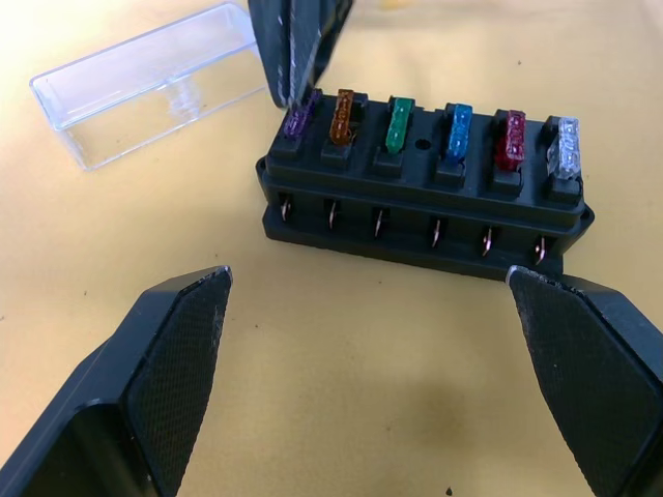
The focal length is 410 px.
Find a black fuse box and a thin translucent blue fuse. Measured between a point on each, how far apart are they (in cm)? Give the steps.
Black fuse box: pixel (472, 217), depth ≈ 11.4 cm
Thin translucent blue fuse: pixel (565, 149), depth ≈ 10.8 cm
Difference across the image ≈ 2.9 cm
Depth difference = 11.4 − 10.8 = 0.6 cm
Straight-line distance = √(difference across the image² + depth difference²) = √(2.9² + 0.6²) = 3.0 cm
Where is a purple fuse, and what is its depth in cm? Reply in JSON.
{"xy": [297, 118], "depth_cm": 12.0}
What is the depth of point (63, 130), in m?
0.166
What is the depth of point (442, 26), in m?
0.200
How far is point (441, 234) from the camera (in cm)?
12.3
